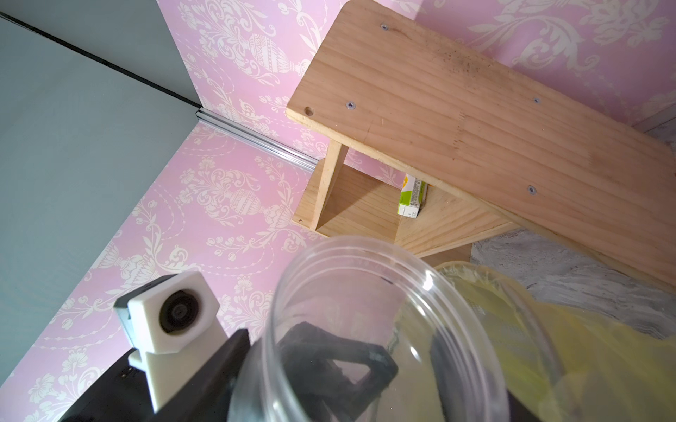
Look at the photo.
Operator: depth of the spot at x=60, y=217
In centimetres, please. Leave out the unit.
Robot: 66.7
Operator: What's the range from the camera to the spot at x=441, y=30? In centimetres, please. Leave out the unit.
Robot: 38.4
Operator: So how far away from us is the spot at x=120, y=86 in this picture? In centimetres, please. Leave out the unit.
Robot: 85.3
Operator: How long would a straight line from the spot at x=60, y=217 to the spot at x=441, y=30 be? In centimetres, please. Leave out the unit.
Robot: 103.6
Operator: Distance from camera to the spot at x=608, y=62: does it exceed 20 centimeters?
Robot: yes
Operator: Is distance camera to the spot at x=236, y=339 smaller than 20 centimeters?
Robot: yes
